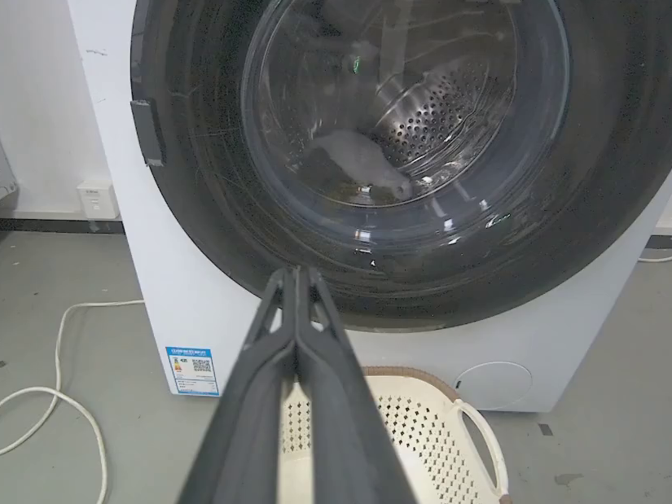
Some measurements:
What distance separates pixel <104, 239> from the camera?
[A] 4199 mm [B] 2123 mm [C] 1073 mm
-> C
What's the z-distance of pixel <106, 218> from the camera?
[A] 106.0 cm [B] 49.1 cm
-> A
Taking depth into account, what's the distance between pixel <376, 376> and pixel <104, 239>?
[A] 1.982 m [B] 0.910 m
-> B
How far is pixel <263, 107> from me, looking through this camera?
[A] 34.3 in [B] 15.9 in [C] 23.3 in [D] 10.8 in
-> B
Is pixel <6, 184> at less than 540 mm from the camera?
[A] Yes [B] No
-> B
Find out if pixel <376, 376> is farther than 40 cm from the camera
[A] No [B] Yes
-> B
